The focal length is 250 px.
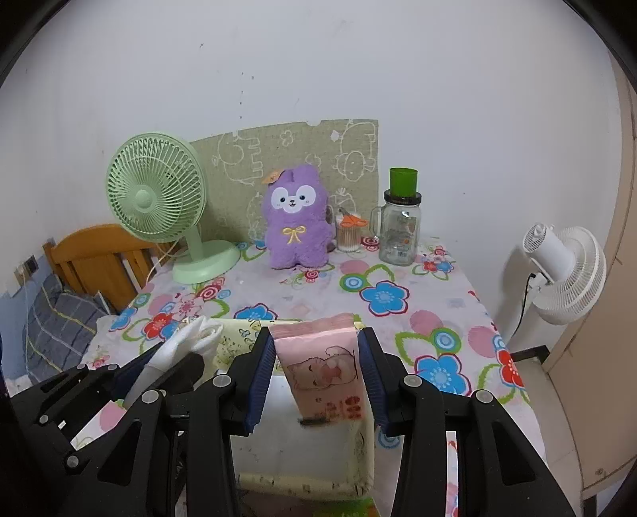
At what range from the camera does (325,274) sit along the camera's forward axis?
0.467 meters

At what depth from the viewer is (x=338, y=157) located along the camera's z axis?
50.0 centimetres

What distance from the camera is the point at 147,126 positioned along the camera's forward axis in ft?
1.461

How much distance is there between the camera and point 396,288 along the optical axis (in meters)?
0.413

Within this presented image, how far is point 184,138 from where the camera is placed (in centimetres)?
47.6

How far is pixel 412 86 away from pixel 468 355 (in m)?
0.532

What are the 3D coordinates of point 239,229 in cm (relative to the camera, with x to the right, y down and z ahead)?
(-20.1, -11.3, 60.9)

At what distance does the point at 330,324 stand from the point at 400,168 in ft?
1.296

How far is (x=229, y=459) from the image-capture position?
0.048 m

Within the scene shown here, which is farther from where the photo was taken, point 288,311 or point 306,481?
point 288,311

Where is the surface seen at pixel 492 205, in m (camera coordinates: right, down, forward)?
(0.471, -0.179, 0.516)

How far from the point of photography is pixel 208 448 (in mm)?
46

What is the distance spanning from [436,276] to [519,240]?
0.425 metres

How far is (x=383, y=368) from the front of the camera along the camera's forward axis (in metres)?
0.084

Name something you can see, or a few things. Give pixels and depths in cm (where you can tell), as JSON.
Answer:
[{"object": "pink tissue pack", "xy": [325, 368], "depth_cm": 11.5}, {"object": "white floor fan", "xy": [561, 270]}]

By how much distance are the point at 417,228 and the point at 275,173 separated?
1.039 ft

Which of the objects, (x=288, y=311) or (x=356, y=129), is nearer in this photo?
(x=288, y=311)

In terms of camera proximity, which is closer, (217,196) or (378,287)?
(378,287)
